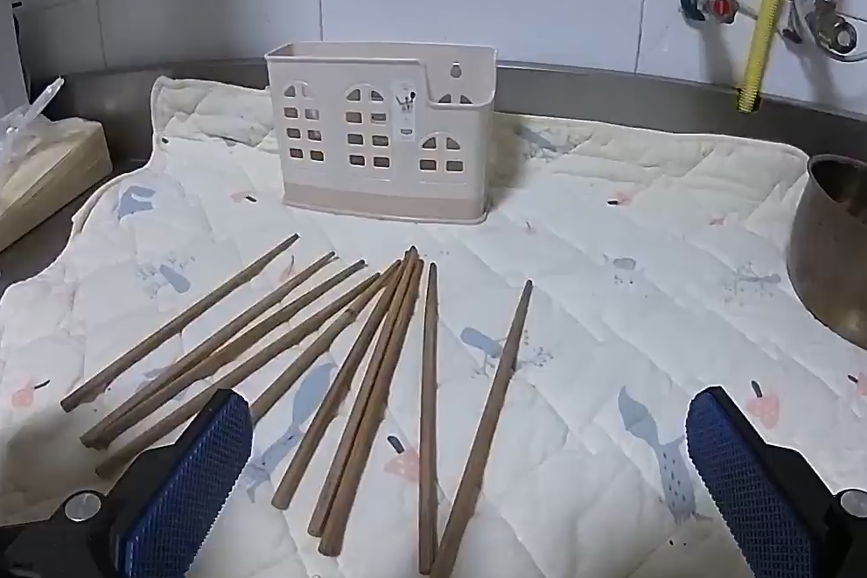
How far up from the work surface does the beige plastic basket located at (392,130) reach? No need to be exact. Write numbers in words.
one hundred thirty-nine millimetres

